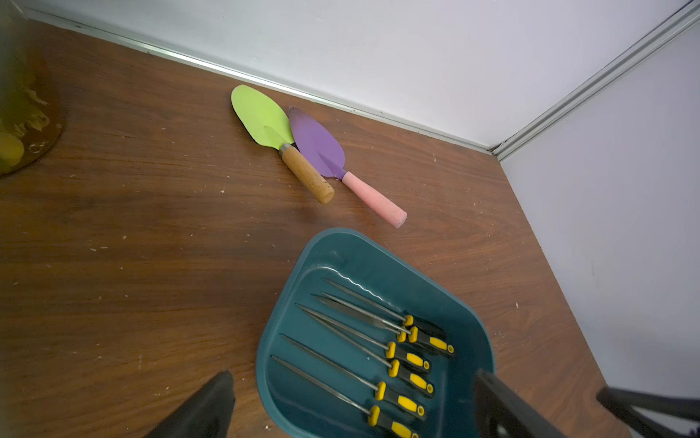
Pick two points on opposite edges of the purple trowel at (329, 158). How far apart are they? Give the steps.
Actual span ≈ 20.8 cm
Endpoints: (288, 115), (396, 228)
Apparent span = √((396 − 288)² + (228 − 115)²) = 156 px
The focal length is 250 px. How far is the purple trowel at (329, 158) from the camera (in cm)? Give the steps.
Distance = focal length × actual span / apparent span = 250 × 20.8 / 156 = 33.3 cm
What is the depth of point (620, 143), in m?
0.517
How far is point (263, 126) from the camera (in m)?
0.323
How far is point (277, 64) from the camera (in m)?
0.362
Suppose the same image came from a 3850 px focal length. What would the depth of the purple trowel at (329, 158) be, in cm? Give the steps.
Distance = focal length × actual span / apparent span = 3850 × 20.8 / 156 = 513.3 cm
